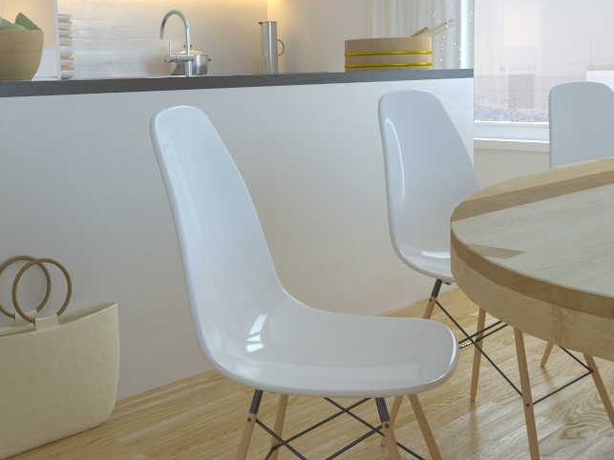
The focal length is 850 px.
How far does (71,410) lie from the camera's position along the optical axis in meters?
2.25

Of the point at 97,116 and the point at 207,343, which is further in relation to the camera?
the point at 97,116

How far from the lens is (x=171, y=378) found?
8.75 ft

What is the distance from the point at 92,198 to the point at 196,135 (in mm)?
918

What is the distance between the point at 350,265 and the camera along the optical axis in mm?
3225

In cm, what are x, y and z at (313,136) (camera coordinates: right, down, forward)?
(2, -33, 300)

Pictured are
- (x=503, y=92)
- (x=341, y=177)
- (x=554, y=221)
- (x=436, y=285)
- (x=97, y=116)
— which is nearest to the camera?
(x=554, y=221)

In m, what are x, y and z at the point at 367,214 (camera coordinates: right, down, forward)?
(0.23, -0.06, 3.26)

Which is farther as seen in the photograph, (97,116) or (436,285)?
(97,116)

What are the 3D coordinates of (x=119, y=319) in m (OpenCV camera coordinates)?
(-0.55, 0.26, 2.50)

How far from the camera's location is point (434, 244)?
87.9 inches

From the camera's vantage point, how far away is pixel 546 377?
2.69 m

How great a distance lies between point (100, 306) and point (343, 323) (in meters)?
0.97

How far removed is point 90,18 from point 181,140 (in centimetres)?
377

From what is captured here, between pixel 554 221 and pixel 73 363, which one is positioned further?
pixel 73 363

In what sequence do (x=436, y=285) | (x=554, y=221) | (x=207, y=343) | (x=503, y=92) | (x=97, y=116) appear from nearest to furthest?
(x=554, y=221) < (x=207, y=343) < (x=436, y=285) < (x=97, y=116) < (x=503, y=92)

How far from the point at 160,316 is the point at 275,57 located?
3.44 meters

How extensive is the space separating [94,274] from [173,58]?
71 centimetres

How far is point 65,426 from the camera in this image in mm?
2250

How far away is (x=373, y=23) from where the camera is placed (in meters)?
5.19

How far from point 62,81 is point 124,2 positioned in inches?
119

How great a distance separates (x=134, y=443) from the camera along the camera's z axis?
7.36 feet

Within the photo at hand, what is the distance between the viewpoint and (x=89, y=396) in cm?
229
